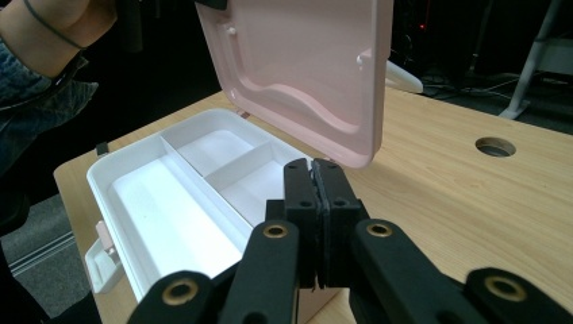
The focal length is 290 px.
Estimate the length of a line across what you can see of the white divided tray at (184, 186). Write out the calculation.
Physical size: about 16.0 cm
Opposite edges: (112, 237), (302, 152)
Size in pixels = sqrt((302 - 112)^2 + (237 - 152)^2) = 208 px
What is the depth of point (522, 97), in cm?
148.9
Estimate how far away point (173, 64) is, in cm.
126.8
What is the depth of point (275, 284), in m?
0.054
